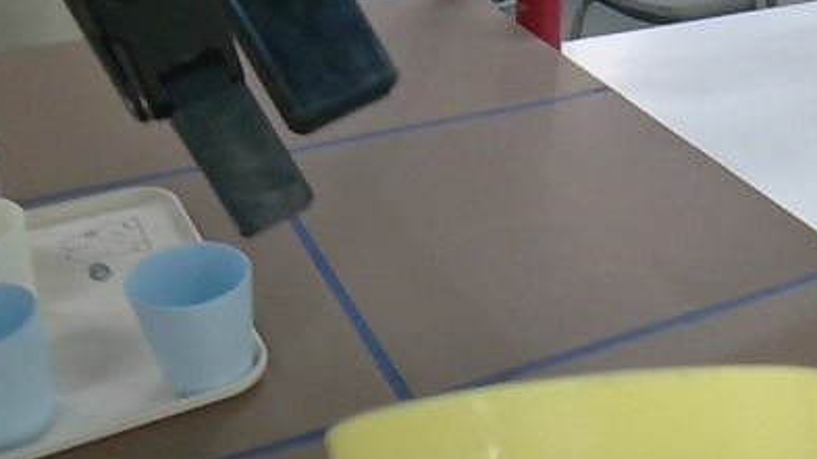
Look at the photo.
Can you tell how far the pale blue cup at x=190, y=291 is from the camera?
Approximately 0.634 meters.
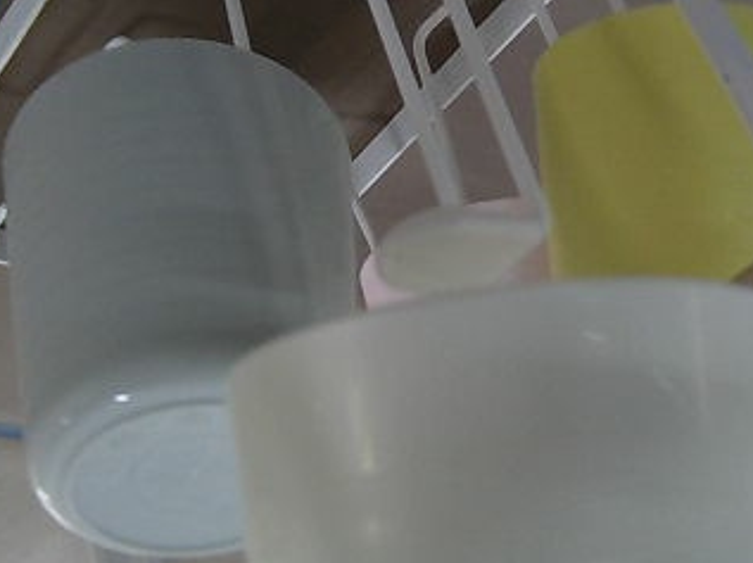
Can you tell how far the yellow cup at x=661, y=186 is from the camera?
Approximately 0.234 meters.
